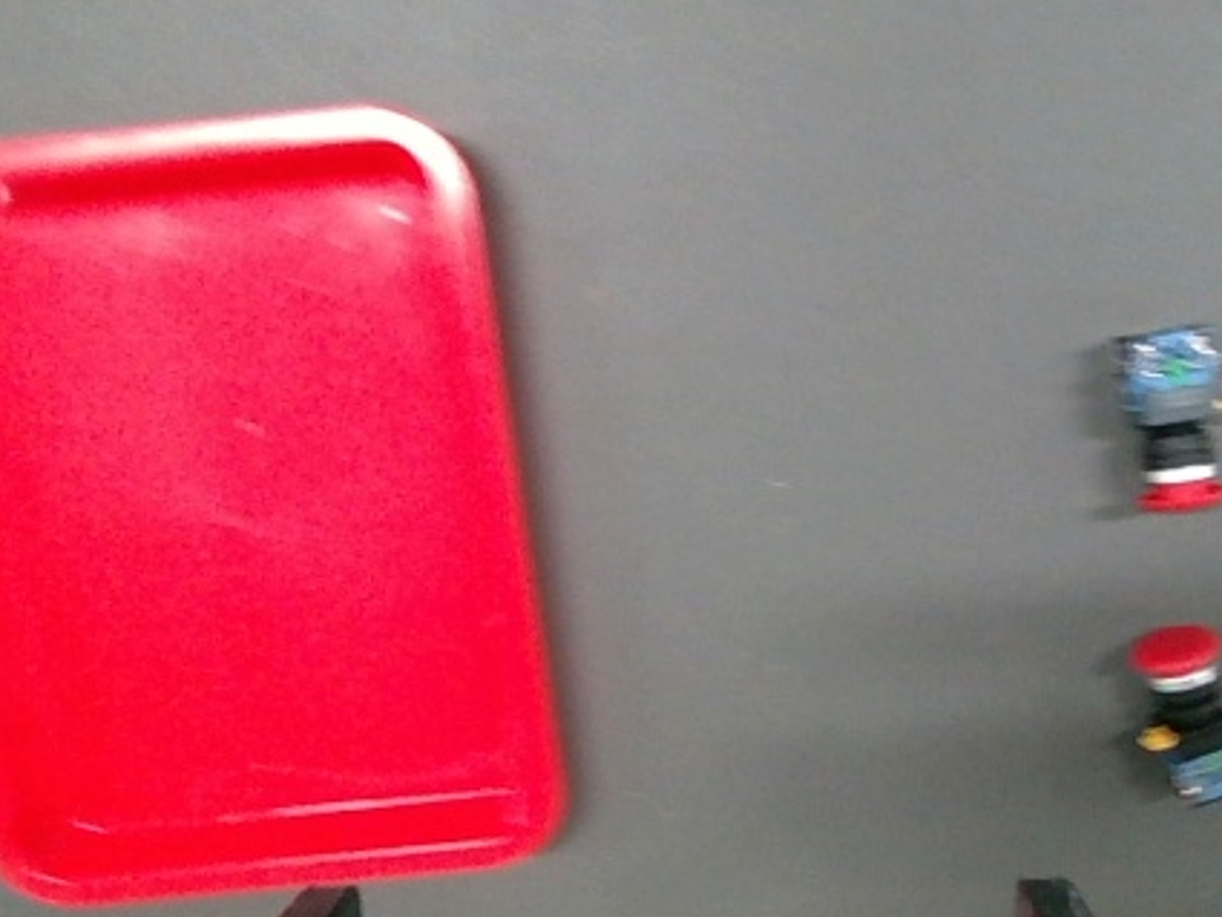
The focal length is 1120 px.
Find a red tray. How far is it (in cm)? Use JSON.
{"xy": [176, 366], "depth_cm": 48.8}
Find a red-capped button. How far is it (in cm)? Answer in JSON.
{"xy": [1180, 651], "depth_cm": 50.5}
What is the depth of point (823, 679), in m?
0.53
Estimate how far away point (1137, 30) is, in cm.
46.8
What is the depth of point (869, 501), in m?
0.51
